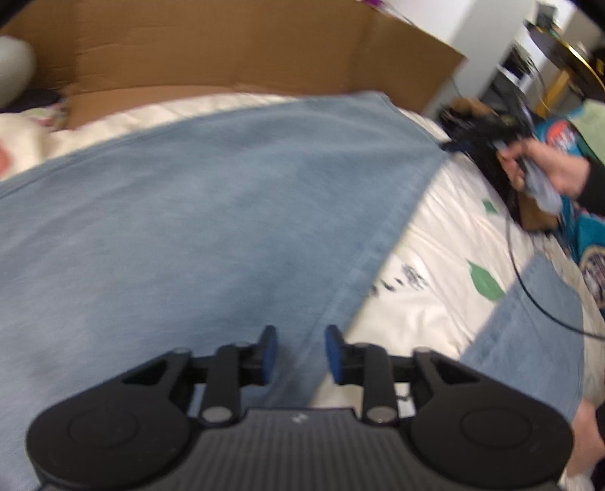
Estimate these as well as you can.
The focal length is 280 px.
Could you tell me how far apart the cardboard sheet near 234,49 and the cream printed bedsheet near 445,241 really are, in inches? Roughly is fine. 17 in
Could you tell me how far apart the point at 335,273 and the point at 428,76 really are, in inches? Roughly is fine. 22 in
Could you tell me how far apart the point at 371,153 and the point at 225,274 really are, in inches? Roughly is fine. 10 in
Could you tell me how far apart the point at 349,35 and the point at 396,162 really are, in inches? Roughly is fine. 11 in
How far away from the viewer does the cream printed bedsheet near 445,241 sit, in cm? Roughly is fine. 29 cm
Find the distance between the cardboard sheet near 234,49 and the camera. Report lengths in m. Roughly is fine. 0.36 m
